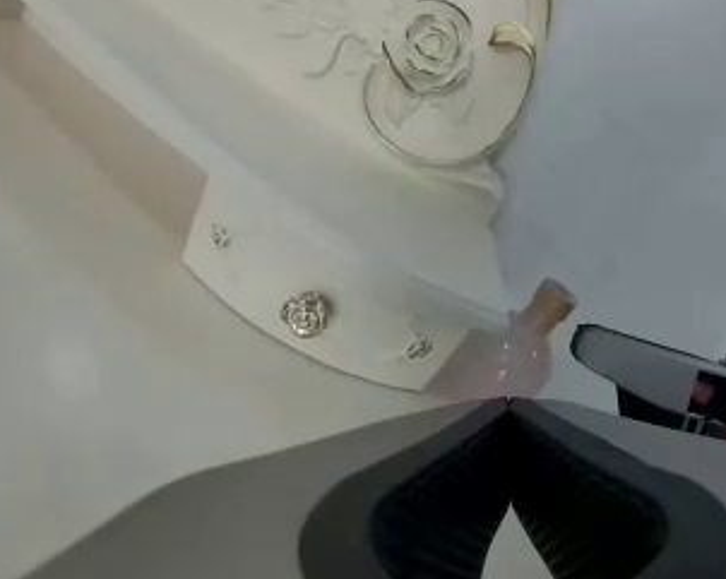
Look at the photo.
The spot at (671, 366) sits 0.15m from the camera.
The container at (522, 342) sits 0.24m from the camera.
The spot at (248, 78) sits 0.27m from the camera.
